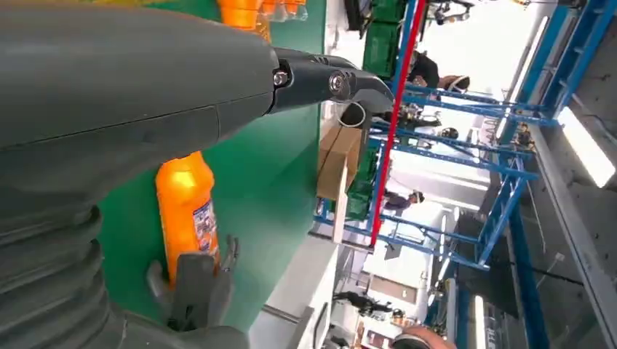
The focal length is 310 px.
1. Say the depth of the spot at <143, 268>.
45.3 cm
2. How far off is the spot at <180, 187> from whoever took this picture?
40.3 cm
3. Estimate the extra distance from the camera to the spot at <150, 294> compared with the spot at <165, 188>.
6.3 cm
4. Report the depth value at the spot at <106, 235>.
38.0 cm
